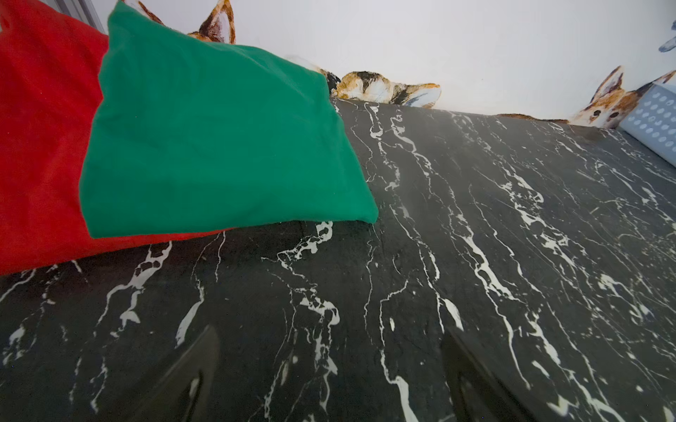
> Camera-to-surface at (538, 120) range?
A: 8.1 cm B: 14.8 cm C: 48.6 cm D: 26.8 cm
C
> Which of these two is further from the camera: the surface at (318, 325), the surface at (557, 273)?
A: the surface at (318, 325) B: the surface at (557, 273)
B
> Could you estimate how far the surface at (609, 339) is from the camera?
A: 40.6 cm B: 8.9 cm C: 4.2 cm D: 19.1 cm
D
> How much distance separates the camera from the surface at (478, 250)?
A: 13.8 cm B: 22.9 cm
B
